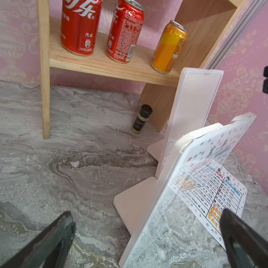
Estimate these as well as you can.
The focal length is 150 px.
The fingertips would draw level with the narrow rack near <136, 201> after a forward move of 8.0 inches.
With respect to the fingers, the narrow rack near <136, 201> is located on the left.
